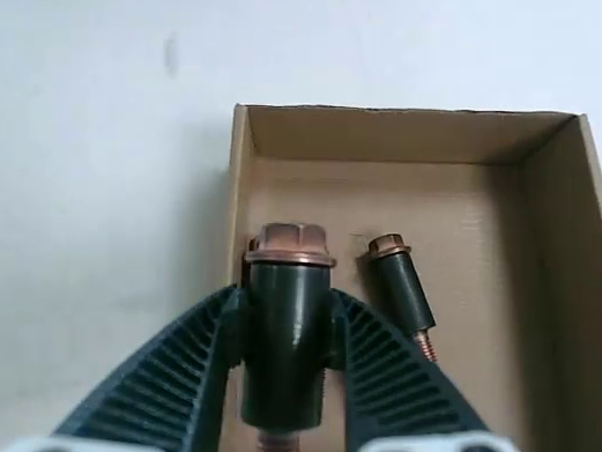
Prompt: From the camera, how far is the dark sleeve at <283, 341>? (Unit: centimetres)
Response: Around 12.4 centimetres

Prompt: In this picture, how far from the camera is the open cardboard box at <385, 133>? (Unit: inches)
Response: Around 9.2 inches

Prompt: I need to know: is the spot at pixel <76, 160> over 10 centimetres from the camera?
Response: Yes

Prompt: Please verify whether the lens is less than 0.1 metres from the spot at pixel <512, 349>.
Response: No

